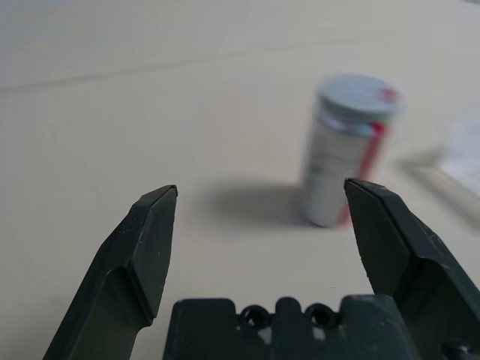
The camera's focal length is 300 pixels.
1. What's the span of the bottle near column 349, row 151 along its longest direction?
Probably 0.115 metres.
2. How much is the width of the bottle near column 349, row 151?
Something like 0.045 metres.
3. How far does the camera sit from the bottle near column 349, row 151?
Estimated at 0.186 metres.
